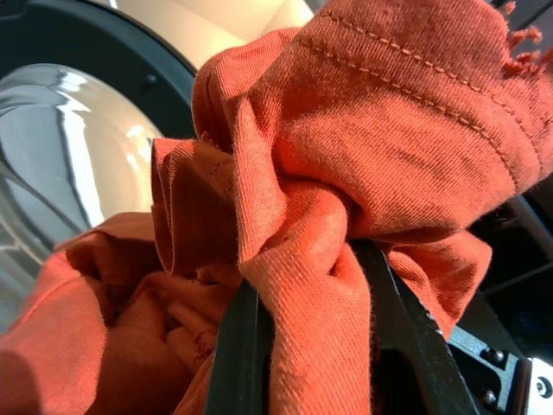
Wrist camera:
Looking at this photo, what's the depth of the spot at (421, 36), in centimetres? 7.3 cm
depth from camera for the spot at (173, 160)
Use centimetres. 10.3 cm
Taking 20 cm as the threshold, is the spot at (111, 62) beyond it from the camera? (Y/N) Y
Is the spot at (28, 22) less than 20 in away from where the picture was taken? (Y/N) Y
